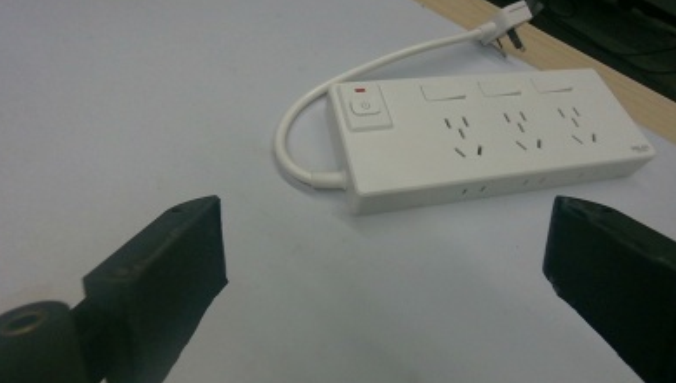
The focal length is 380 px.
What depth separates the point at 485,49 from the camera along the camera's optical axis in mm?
322

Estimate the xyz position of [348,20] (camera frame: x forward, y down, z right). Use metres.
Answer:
(0.321, -0.146, 0.009)

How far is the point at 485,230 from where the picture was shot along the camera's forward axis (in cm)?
23.2

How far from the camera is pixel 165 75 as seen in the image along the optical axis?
0.869 ft

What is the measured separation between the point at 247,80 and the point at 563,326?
25.4 cm

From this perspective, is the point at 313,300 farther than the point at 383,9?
No

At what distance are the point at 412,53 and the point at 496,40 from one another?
9.4 cm

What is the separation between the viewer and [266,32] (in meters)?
0.300

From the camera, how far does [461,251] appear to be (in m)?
0.223

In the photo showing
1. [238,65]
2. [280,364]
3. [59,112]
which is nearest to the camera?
[280,364]

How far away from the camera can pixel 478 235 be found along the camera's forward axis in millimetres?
230

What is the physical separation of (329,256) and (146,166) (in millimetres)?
121

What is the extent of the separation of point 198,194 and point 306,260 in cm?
7.4

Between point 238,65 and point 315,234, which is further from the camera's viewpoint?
point 238,65

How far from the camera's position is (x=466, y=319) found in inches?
8.00

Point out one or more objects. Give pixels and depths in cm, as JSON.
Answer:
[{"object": "plug", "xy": [510, 20], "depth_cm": 29.4}, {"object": "white power strip", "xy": [492, 138], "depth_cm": 23.7}]

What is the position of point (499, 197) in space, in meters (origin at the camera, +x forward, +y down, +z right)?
(0.245, 0.004, 0.106)

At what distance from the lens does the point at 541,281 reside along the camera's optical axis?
220mm
